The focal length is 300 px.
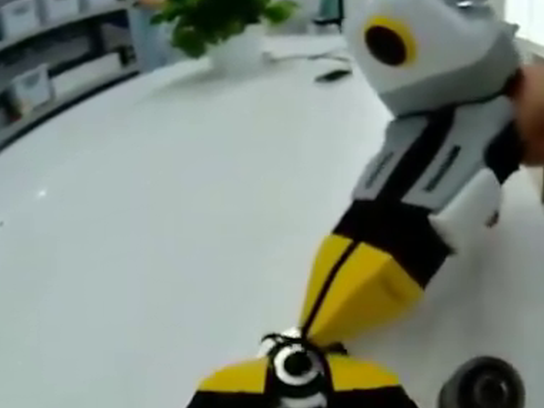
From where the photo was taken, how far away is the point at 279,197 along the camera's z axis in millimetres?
254

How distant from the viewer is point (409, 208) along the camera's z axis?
109mm

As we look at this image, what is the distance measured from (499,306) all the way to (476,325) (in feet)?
0.080

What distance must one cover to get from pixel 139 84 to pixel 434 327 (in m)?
1.038

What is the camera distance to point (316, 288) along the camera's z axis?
126 millimetres

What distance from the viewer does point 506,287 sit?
146 mm

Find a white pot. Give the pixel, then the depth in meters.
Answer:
(242, 47), 0.686 meters

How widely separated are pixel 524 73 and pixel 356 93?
1.314 feet

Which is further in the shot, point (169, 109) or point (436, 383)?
point (169, 109)

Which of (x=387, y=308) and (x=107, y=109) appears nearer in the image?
(x=387, y=308)

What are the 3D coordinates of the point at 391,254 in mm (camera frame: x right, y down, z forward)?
(43, 18, 102)

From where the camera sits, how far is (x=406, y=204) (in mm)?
112

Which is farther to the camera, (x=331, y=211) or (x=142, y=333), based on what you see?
(x=331, y=211)

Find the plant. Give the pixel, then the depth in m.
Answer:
(220, 0), 0.585 m

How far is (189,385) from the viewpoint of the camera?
0.129 metres

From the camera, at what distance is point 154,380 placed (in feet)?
0.433

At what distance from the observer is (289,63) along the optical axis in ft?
2.604

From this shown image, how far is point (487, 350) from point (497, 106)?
12.4cm

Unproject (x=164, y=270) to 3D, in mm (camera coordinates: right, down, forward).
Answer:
(-75, 45, 198)

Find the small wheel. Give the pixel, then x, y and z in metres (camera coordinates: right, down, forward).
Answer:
(294,364), at (0.009, 0.071, 0.122)
